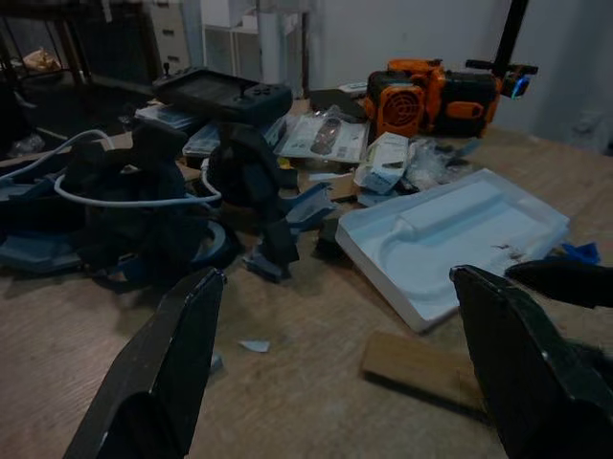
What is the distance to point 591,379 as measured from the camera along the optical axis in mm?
67

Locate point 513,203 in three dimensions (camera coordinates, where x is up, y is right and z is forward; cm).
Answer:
(2.5, 20.1, 38.7)

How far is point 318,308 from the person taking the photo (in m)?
0.279

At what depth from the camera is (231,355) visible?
242 mm

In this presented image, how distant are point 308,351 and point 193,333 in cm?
17.5

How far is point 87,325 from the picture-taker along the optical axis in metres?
0.259

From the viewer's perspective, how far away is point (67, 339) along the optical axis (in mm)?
248

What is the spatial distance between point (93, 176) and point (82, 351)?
0.367 ft

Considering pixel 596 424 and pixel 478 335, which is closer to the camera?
pixel 596 424

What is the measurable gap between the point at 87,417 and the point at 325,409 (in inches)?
6.72

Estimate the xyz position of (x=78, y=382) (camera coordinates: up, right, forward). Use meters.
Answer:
(-0.089, -0.134, 0.223)

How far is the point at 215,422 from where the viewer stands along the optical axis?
206 millimetres

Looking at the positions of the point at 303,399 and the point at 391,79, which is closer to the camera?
the point at 303,399

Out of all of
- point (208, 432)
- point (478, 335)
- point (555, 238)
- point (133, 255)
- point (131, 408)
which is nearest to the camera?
point (131, 408)

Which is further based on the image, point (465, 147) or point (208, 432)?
point (465, 147)

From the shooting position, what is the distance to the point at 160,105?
497mm

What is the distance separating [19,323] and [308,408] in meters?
0.202

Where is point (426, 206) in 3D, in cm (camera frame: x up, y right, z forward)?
(2.0, 10.6, 35.8)

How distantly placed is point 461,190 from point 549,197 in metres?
0.126

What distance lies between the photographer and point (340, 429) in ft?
0.672

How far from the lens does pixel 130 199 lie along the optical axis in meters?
0.260

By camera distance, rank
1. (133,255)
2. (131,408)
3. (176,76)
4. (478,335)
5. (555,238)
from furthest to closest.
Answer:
1. (176,76)
2. (555,238)
3. (133,255)
4. (478,335)
5. (131,408)

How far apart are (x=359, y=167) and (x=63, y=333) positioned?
0.307 meters
